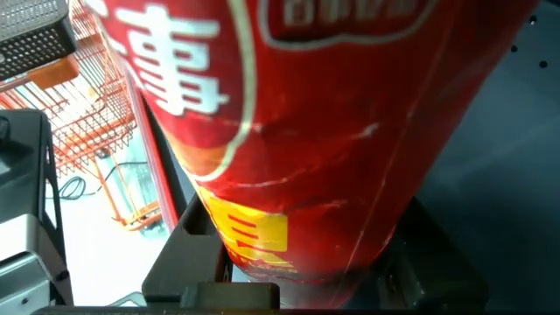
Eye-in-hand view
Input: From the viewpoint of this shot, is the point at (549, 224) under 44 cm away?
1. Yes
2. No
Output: 1. Yes
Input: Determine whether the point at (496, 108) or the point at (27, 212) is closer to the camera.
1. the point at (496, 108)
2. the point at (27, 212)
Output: 1. the point at (496, 108)
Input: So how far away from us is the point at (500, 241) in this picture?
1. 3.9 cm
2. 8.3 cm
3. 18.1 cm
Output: 3. 18.1 cm
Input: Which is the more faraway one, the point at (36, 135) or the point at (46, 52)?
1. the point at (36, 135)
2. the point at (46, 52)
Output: 2. the point at (46, 52)
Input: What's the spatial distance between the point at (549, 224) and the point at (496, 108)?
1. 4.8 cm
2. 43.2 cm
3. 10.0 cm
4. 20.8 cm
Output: 3. 10.0 cm
